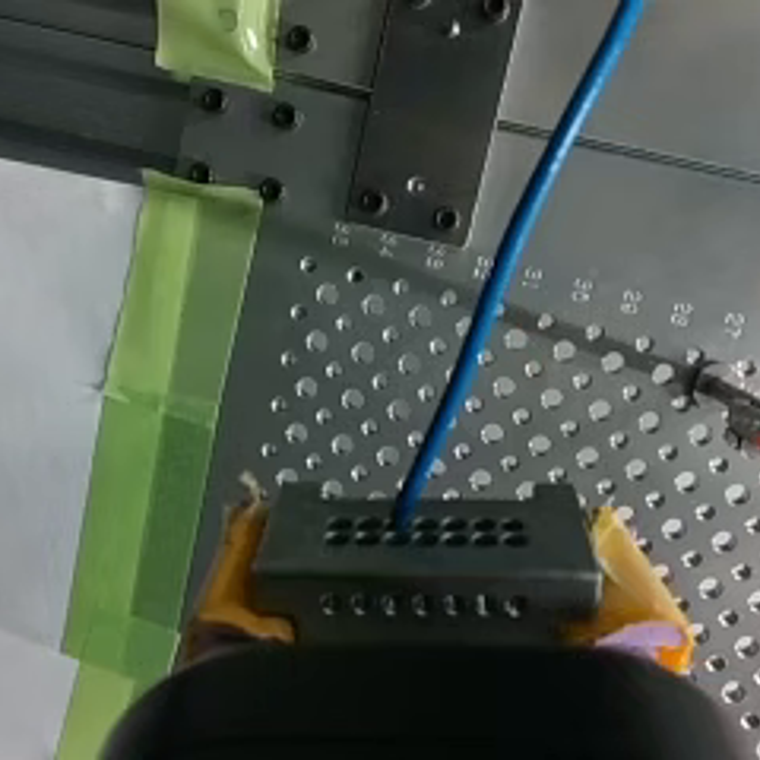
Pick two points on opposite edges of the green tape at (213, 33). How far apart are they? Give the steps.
Actual size ≈ 4.7 cm
Opposite edges: (160, 39), (274, 46)
Size in pixels = √((274 − 160)² + (46 − 39)²) = 114 px
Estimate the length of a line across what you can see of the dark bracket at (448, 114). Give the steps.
Actual size ≈ 5.0 cm
Opposite edges: (372, 98), (495, 125)
Size in pixels = √((495 − 372)² + (125 − 98)²) = 126 px
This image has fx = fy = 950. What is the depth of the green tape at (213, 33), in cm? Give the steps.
Distance from the camera = focal length × actual size / size in pixels = 950 × 4.7 / 114 = 39.2 cm
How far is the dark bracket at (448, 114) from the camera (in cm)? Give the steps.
Distance from the camera = focal length × actual size / size in pixels = 950 × 5.0 / 126 = 37.7 cm
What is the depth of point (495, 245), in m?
0.382
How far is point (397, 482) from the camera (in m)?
0.400
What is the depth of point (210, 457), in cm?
40.7
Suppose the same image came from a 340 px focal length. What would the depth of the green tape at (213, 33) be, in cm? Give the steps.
Distance from the camera = focal length × actual size / size in pixels = 340 × 4.7 / 114 = 14.0 cm
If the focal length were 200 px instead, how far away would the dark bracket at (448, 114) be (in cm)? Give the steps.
Distance from the camera = focal length × actual size / size in pixels = 200 × 5.0 / 126 = 7.9 cm
